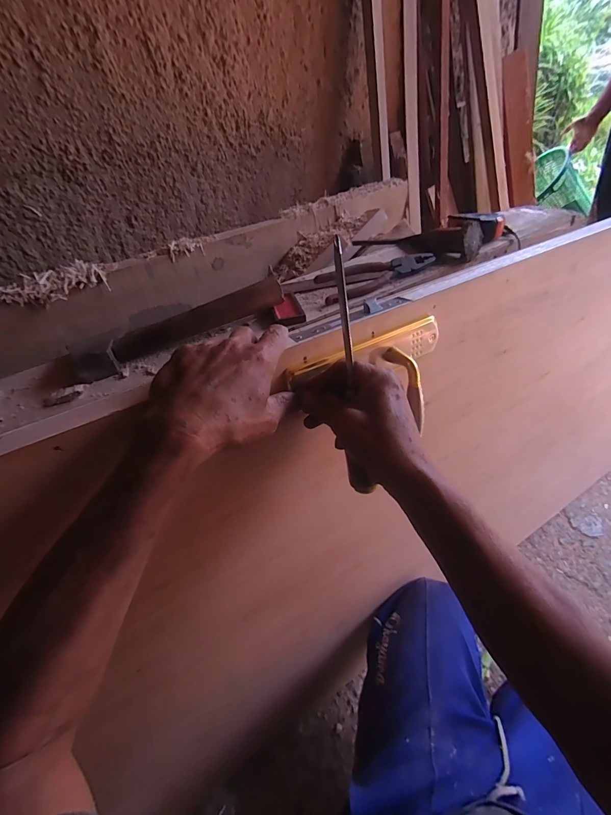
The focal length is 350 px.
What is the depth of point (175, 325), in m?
0.43
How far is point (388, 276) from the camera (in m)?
0.52
